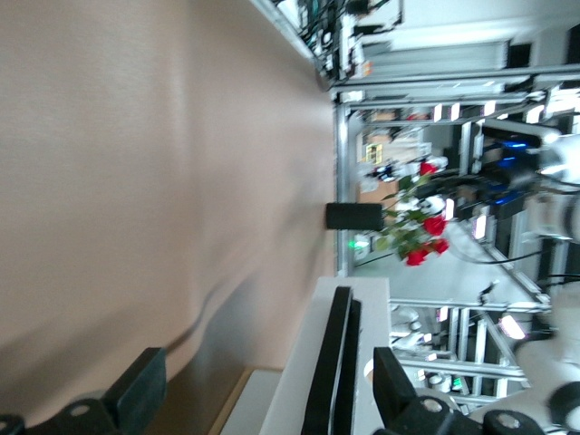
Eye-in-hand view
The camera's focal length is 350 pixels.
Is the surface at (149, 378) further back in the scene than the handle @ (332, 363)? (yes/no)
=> no
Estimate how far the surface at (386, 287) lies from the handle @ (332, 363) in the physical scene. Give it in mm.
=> roughly 188mm
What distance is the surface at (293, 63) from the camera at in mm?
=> roughly 739mm
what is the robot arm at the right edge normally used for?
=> moving and handling objects
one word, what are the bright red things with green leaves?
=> Flowers
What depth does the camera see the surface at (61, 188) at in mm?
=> roughly 198mm
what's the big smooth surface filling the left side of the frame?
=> It's a tan tabletop.
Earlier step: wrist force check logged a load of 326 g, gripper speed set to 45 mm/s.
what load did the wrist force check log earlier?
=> 326 g
